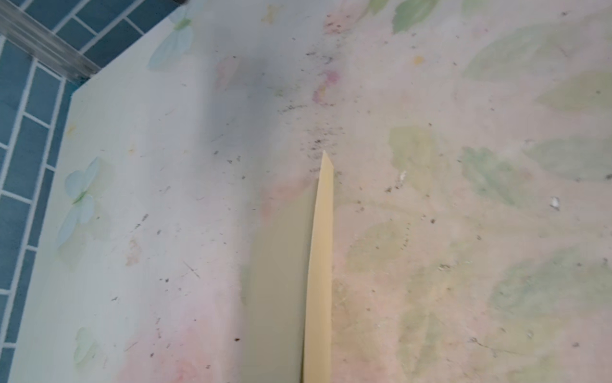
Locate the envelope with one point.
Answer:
(319,284)

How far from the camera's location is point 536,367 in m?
0.136

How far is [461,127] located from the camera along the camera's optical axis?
20.2 centimetres

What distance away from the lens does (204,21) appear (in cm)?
41.7

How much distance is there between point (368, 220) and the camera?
0.681 feet

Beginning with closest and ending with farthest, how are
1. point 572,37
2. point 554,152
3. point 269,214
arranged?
point 554,152
point 572,37
point 269,214

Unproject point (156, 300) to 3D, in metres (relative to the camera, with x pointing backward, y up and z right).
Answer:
(-0.280, -0.092, -0.135)

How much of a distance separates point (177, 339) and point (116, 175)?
0.231 metres

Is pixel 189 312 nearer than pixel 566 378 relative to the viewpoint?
No

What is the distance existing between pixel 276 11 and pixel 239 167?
15.8 centimetres

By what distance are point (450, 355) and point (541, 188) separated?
92 mm

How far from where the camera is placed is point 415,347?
163 mm

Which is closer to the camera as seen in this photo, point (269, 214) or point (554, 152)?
point (554, 152)

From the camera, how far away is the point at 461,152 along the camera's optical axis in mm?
196

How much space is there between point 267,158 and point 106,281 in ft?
0.714

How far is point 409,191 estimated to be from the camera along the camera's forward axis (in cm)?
20.2

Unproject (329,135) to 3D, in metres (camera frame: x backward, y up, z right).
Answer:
(-0.252, 0.036, 0.017)

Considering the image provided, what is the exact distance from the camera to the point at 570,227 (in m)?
0.154
